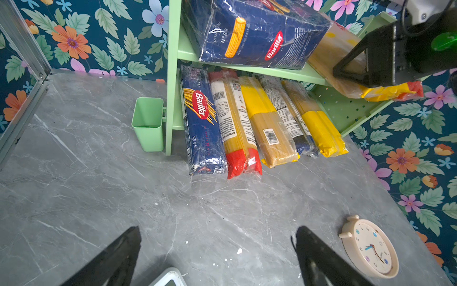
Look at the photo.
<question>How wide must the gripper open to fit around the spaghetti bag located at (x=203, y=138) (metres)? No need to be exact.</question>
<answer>~0.06m.</answer>
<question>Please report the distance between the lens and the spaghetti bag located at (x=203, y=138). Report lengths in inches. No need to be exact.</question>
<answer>~11in.</answer>
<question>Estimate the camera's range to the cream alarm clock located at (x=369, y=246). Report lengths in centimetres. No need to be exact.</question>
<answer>~42cm.</answer>
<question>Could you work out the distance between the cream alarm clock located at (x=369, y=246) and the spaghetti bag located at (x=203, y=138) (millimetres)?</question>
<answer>~510mm.</answer>
